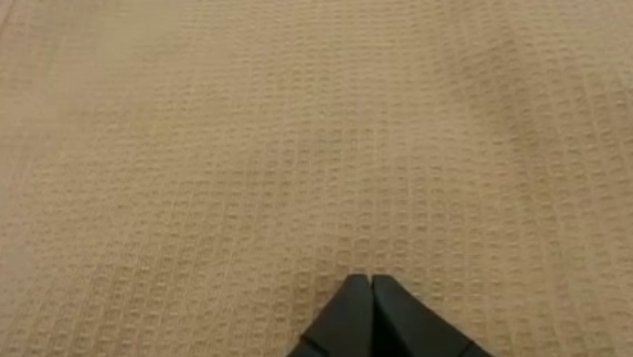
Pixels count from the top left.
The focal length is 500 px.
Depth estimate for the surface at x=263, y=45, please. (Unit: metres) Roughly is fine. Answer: 0.16 m
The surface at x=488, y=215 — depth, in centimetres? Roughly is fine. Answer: 12 cm
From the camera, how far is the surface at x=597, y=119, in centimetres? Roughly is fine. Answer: 12 cm
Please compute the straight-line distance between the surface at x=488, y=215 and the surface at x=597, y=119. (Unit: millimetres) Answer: 38 mm
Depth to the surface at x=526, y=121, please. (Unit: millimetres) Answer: 129 mm
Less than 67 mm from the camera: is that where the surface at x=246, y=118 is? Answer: no
